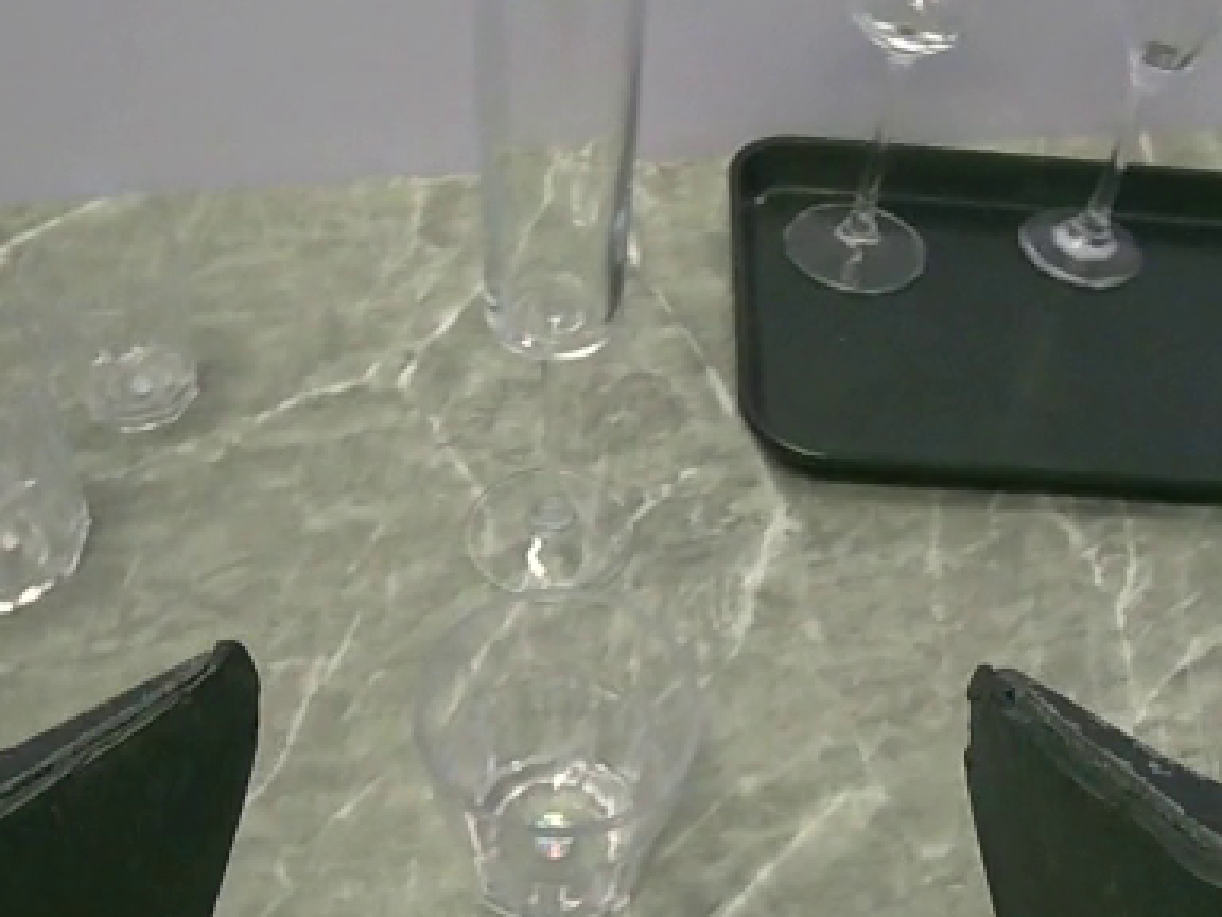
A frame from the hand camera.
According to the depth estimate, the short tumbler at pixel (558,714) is 46.0 centimeters from the camera.
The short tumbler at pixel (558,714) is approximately 10.1 centimeters in width.
